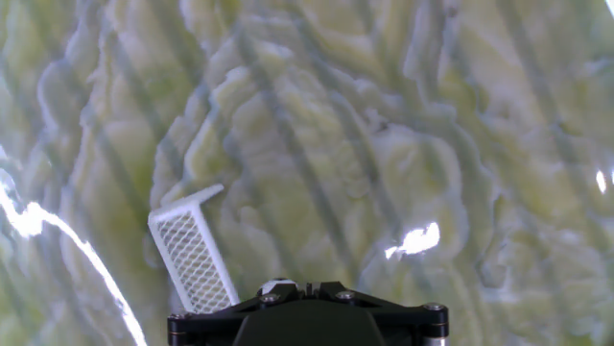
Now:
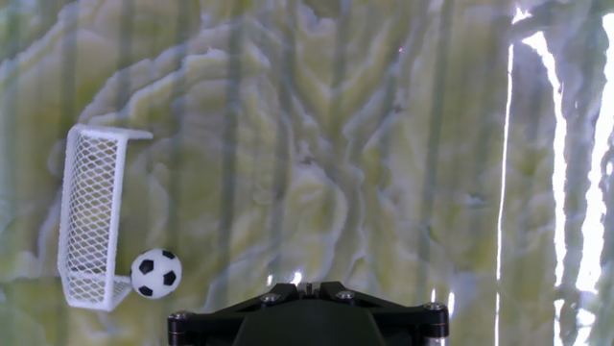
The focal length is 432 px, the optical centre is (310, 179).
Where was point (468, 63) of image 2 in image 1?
out of view
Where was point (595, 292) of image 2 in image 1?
out of view
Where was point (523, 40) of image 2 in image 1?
out of view
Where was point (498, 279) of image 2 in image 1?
out of view
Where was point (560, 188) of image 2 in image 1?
out of view
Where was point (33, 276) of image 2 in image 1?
out of view
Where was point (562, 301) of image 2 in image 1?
out of view
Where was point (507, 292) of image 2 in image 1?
out of view
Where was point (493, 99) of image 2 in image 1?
out of view
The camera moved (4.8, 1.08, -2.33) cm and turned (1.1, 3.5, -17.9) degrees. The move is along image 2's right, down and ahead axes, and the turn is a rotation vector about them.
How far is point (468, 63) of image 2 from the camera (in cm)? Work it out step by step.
Same point in image 1: out of view, so can't triangulate
Depth ≈ 34.0 cm
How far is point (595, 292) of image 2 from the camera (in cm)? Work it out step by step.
Same point in image 1: out of view, so can't triangulate
Depth ≈ 36.2 cm
